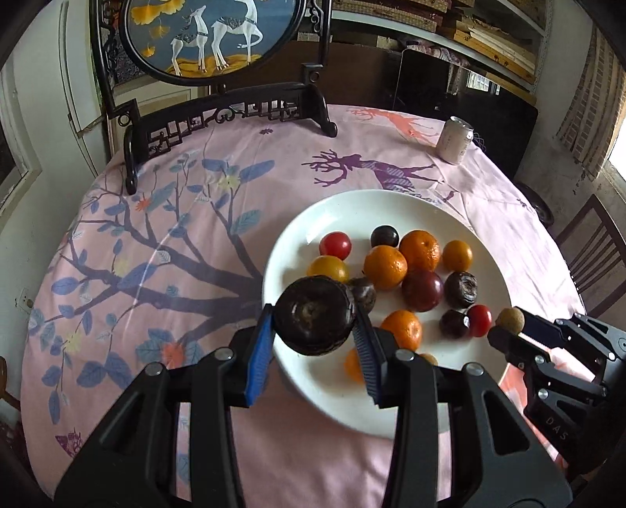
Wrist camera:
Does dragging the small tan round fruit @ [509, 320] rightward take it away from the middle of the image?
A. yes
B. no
A. yes

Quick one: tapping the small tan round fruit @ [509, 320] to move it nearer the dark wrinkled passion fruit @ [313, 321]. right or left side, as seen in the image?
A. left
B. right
B. right

